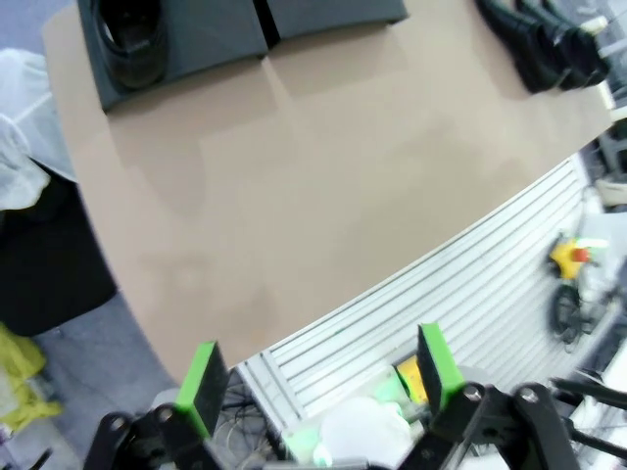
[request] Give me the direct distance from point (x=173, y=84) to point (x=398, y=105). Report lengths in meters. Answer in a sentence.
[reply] The distance separating point (x=173, y=84) and point (x=398, y=105) is roughly 0.327 meters.
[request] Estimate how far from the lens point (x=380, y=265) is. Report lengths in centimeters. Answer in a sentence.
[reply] Point (x=380, y=265) lies at roughly 48.6 centimeters from the camera.
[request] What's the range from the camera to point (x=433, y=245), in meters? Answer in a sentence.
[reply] Looking through the camera, point (x=433, y=245) is about 0.511 meters away.
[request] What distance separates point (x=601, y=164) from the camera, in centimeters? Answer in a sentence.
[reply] Seen from the camera, point (x=601, y=164) lies at a depth of 193.4 centimeters.
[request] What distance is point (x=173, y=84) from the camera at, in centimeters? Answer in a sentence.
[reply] The depth of point (x=173, y=84) is 41.6 centimeters.
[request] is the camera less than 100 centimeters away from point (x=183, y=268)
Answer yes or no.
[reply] Yes.
